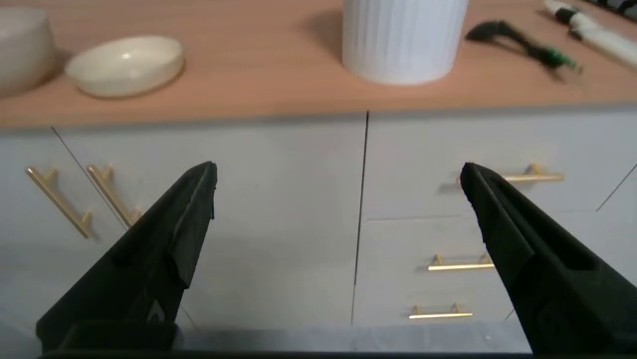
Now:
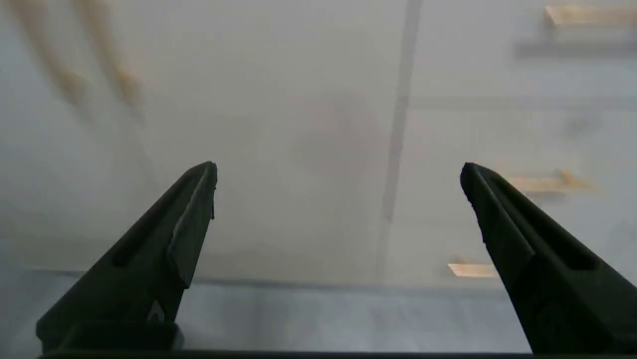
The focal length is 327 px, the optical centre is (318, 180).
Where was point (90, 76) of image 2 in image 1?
[103, 222]
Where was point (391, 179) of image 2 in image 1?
[356, 269]
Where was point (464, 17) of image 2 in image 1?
[401, 182]
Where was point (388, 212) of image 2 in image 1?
[356, 288]
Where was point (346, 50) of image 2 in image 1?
[315, 202]
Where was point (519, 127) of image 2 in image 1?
[450, 236]
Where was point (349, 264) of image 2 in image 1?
[327, 319]
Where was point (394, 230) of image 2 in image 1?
[362, 297]
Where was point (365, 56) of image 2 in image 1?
[329, 204]
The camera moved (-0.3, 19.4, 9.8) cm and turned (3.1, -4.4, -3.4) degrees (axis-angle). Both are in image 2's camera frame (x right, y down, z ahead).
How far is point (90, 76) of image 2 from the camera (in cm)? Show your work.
Same point in image 1: (103, 222)
Lens distortion: small
With the camera's turn undone = (103, 222) rotated by (-3.1, 4.4, 3.4) degrees = (133, 226)
Disparity in y = 226 - 76 = 150 px
Pixels from centre = 226 - 180 = 46 px
Depth = (focal length * move down - pixels from centre * move ahead) / disparity = (327 * 19.4 - 46 * 9.8) / 150 = (6343.8 - 450.8) / 150 = 5893 / 150 = 39.3 cm
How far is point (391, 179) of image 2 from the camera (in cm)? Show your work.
Same point in image 1: (356, 269)
Lens distortion: small
With the camera's turn undone = (356, 269) rotated by (-3.1, 4.4, 3.4) degrees = (377, 292)
Disparity in y = 292 - 179 = 113 px
Pixels from centre = 292 - 180 = 112 px
Depth = (focal length * move down - pixels from centre * move ahead) / disparity = (327 * 19.4 - 112 * 9.8) / 113 = (6343.8 - 1097.6) / 113 = 5246.2 / 113 = 46.4 cm
